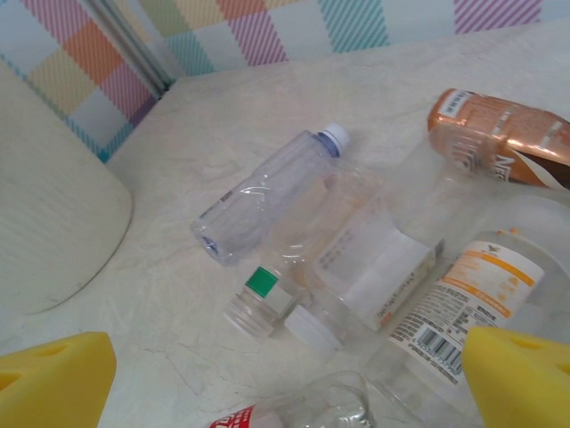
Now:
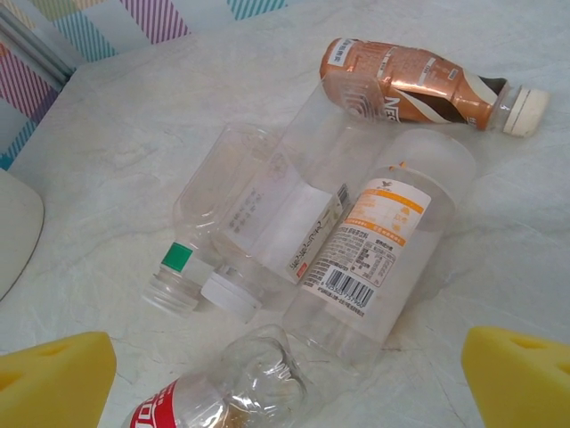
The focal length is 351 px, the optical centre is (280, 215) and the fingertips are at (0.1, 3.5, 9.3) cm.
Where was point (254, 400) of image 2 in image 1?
out of view
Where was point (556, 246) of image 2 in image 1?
out of view
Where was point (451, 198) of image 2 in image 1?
[568, 275]
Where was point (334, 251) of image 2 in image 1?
[429, 309]
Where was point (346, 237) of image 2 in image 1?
[444, 297]
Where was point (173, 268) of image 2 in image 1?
[256, 292]
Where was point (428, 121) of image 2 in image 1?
[542, 186]
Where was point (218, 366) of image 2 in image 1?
[298, 406]
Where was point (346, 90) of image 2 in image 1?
[455, 143]
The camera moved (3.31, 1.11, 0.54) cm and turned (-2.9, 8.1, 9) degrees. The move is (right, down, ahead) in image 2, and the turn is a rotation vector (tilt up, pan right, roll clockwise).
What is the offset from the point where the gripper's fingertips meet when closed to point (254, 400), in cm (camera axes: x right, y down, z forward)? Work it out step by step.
Same point in image 1: out of view, so can't triangulate
Depth ~ 19.3 cm
Right of the camera = (x - centre x) * depth / focal length = (254 - 280) * 19.3 / 351 = -1.4 cm
Down from the camera = (y - centre y) * depth / focal length = (400 - 215) * 19.3 / 351 = 10.2 cm
From the fingertips = (right, down, depth) - fingertips = (-1.4, 10.2, 19.3) - (0.1, 3.5, 9.3) = (-1.5, 6.7, 10.0) cm
Is that point where the fingertips would close? no
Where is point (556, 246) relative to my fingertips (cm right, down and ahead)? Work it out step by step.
Same point in image 1: out of view, so can't triangulate
Depth ~ 21.1 cm
Right of the camera ~ 16.8 cm
Down from the camera ~ 1.9 cm
From the fingertips = (right, down, depth) - fingertips = (16.8, 1.9, 21.1) - (0.1, 3.5, 9.3) = (16.7, -1.6, 11.8) cm
Is that point where the fingertips would close? no
